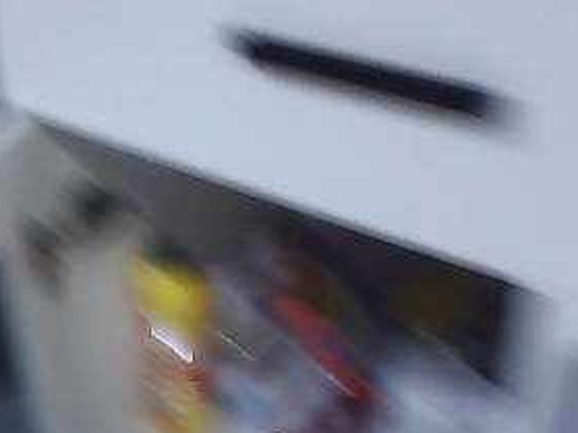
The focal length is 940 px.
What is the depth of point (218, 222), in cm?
95.9
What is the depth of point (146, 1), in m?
0.548
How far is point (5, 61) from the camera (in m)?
0.661
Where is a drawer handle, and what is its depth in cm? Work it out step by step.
Position in the image: (373, 77)
Opposite edges: (231, 43), (501, 109)
Size in the image = sqrt((501 - 231)^2 + (109 - 43)^2) = 278 px
True size ≈ 14.8 cm
Depth = focal length * true size / size in the image = 940 * 14.8 / 278 = 50.0 cm
